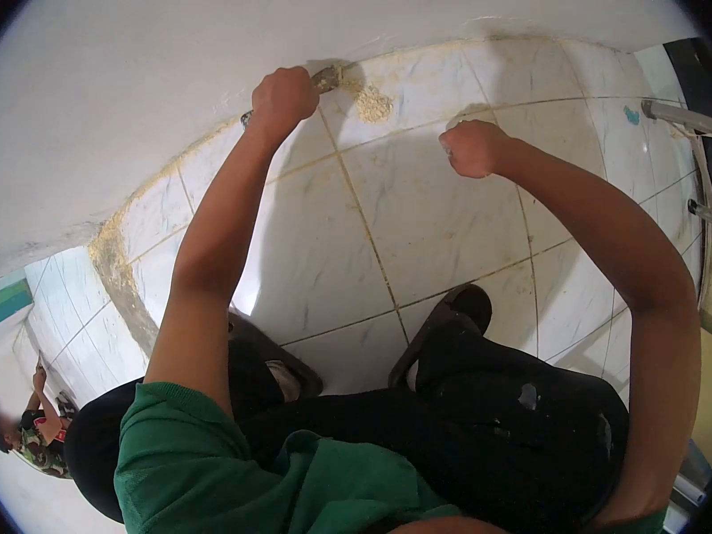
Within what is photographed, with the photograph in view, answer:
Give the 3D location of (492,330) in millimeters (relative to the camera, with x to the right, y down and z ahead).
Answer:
(284, 130, 507)

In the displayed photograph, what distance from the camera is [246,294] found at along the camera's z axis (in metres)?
0.492

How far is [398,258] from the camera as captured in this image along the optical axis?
47.6cm

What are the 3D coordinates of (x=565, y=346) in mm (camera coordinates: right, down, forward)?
(540, 202, 528)

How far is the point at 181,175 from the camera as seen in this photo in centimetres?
43.0

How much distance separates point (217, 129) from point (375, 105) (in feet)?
0.934

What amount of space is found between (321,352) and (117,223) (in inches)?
22.17

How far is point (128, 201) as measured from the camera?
44.0 centimetres

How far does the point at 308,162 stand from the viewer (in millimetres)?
429

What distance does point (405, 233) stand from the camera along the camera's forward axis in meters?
0.462

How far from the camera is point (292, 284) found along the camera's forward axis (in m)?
0.487

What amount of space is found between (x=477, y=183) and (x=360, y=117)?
0.233 metres

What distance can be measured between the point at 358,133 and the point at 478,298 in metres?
0.363

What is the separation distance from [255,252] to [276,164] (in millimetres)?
161

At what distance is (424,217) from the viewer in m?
0.455

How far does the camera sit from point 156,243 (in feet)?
1.522

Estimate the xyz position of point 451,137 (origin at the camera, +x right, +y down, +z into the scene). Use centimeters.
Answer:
(12.6, -16.9, 31.5)
